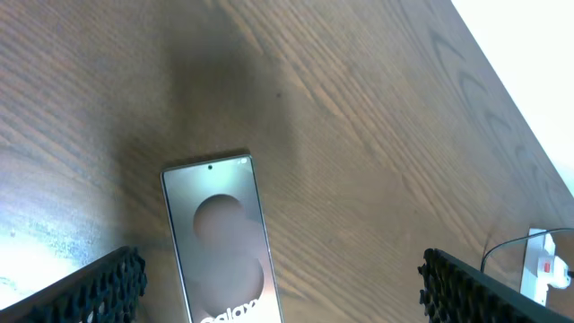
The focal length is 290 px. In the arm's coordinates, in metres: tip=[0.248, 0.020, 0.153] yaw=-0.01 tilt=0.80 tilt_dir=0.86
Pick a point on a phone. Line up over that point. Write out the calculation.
Phone: pixel (210, 187)
Where the gripper would land: (175, 225)
Error right in the image ≈ 0.025 m
Error up in the image ≈ 0.029 m
Image right, in the arm's axes = (cos(yaw), sin(yaw)) = (cos(-0.01), sin(-0.01)) = (1.000, -0.010)
Image up, in the arm's axes = (-sin(yaw), cos(yaw)) = (0.010, 1.000)
Move = error right × image right + error up × image up = 0.025 × (1.000, -0.010) + 0.029 × (0.010, 1.000) = (0.025, 0.029) m
Target = tip + move = (0.248, 0.020) + (0.025, 0.029) = (0.273, 0.049) m
Length of the move = √(0.025² + 0.029²) = 0.038 m
Lined up already (within 0.02 m)? 0.038 ≥ 0.02, so no
